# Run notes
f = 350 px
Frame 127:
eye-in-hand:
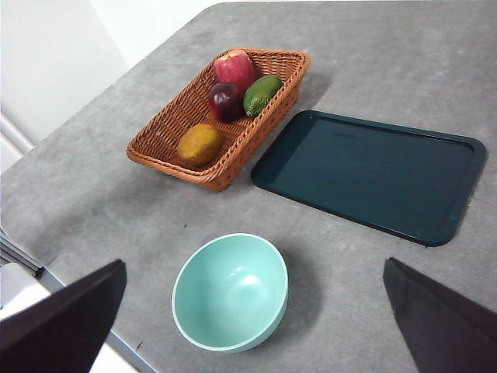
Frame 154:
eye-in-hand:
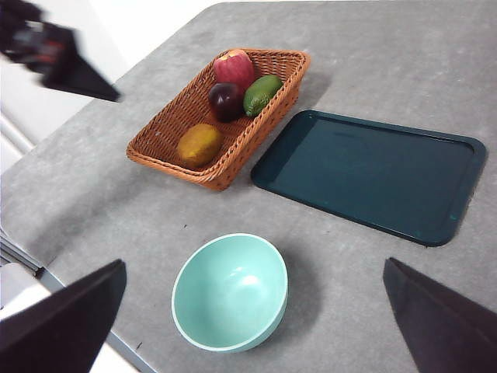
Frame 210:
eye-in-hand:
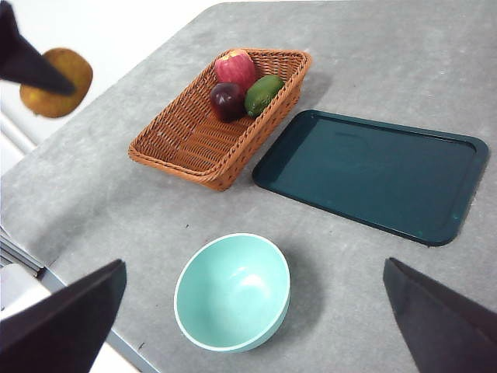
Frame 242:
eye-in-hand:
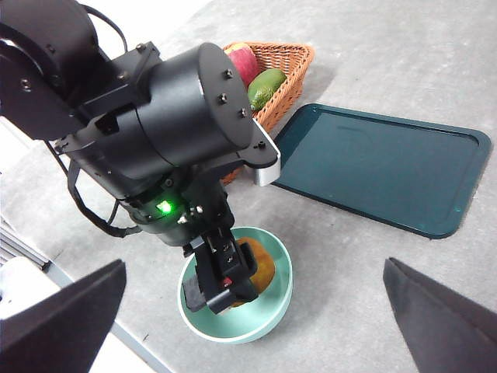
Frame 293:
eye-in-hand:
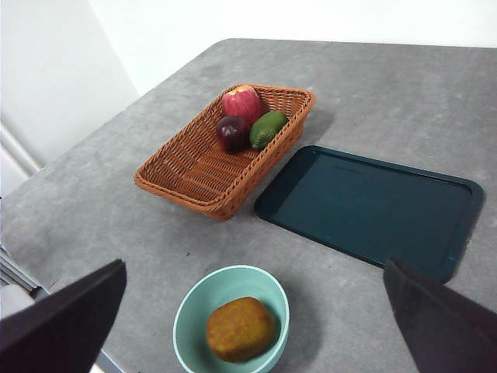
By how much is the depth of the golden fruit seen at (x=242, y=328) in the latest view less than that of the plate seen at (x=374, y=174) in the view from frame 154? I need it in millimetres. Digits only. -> 98
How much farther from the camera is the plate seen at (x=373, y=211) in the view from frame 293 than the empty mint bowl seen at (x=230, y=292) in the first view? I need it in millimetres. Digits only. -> 70
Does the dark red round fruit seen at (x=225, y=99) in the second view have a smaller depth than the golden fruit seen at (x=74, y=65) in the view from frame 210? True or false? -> False.
